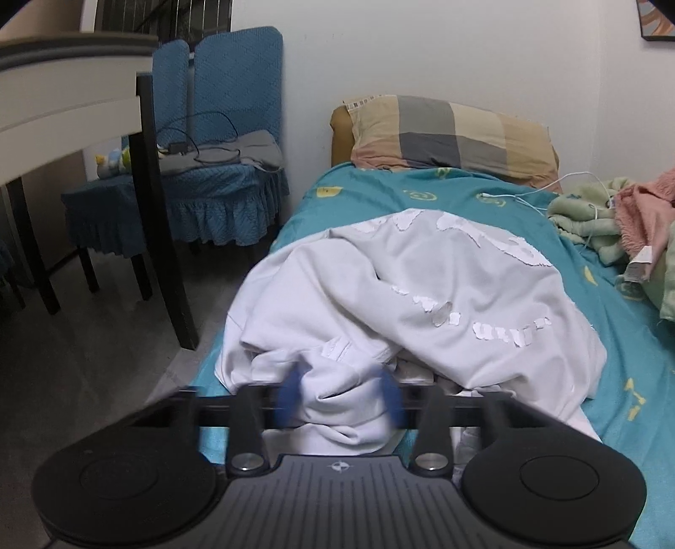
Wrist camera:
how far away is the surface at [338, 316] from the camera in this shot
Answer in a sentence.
The z-distance from the camera to the surface at [338, 316] is 20.0 centimetres.

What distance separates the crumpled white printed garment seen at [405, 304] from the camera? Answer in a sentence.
Seen from the camera, the crumpled white printed garment seen at [405, 304] lies at a depth of 18.7 centimetres.

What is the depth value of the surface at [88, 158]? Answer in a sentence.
Along the camera's viewing axis, the surface at [88, 158] is 115.2 centimetres out.

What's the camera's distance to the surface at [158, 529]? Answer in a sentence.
Looking through the camera, the surface at [158, 529] is about 3.5 centimetres away.

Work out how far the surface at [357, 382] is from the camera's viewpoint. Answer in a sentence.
The range from the camera to the surface at [357, 382] is 15.4 centimetres.

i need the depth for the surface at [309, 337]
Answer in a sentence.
The distance from the camera to the surface at [309, 337] is 18.4 centimetres.

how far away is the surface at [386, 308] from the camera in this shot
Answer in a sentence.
The distance between the lens and the surface at [386, 308] is 18.8 centimetres.

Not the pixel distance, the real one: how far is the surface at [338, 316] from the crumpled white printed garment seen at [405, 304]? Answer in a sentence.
Between the surface at [338, 316] and the crumpled white printed garment seen at [405, 304], the distance is 4.3 centimetres.

